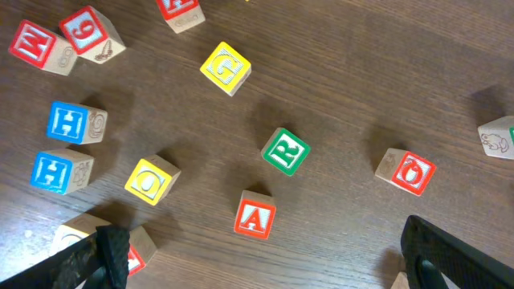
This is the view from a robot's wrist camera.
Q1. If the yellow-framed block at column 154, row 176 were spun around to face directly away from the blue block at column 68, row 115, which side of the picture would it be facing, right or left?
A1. right

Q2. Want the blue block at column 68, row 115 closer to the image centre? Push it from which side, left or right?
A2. left

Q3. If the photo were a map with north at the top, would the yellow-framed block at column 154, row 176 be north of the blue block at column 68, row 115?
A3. no

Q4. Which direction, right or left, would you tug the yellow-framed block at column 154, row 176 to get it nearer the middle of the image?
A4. right

